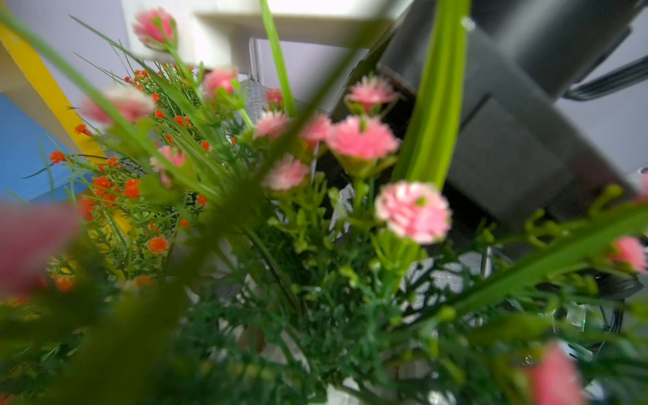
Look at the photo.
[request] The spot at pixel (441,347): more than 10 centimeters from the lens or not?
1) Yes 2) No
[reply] 2
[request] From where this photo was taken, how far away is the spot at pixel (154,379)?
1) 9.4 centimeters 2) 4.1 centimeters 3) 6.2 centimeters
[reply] 3
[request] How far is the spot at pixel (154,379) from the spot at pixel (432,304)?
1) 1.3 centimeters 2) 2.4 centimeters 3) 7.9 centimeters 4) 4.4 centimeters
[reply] 3
